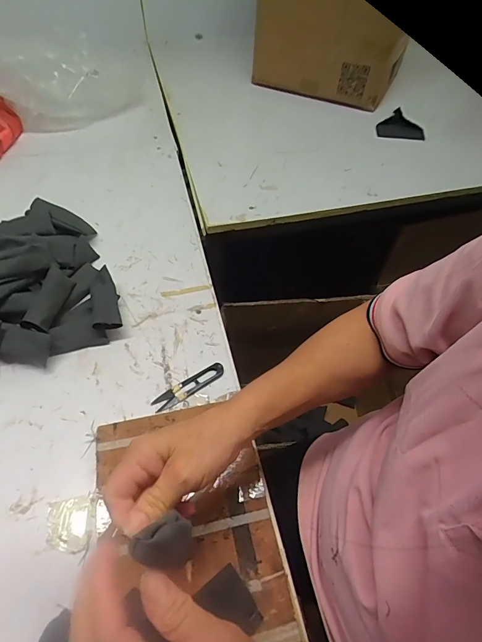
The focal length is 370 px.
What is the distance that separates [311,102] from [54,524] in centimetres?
99.5

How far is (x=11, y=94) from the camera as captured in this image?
744mm

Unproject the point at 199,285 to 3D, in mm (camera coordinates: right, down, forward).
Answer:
(-66, -57, 592)

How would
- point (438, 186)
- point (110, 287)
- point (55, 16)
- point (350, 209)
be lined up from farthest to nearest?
point (55, 16) → point (438, 186) → point (350, 209) → point (110, 287)

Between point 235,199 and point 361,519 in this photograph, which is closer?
point 361,519

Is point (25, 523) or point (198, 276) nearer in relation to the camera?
point (25, 523)

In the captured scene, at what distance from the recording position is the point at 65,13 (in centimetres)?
104.9

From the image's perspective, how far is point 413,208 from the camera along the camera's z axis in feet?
2.524

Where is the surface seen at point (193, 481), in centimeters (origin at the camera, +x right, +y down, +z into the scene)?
(-3.3, 11.2, 25.8)

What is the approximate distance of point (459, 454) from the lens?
255 millimetres

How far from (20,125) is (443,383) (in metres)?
0.964

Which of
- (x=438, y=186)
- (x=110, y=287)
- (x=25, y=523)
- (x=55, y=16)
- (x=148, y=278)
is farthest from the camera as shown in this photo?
(x=55, y=16)

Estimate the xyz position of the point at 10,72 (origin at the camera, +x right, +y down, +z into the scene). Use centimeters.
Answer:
(-44.6, -48.0, 71.3)

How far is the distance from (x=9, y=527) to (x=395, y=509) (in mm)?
384

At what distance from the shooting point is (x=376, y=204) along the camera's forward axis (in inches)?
28.41

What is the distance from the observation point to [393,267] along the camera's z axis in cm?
96.9

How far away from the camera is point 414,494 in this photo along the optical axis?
10.99 inches

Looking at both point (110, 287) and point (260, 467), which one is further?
point (110, 287)

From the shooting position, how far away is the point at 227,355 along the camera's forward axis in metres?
0.520

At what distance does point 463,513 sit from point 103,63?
94.3 centimetres

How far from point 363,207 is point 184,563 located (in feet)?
2.148

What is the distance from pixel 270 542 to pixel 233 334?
2.176 feet

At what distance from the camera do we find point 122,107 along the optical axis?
0.859m
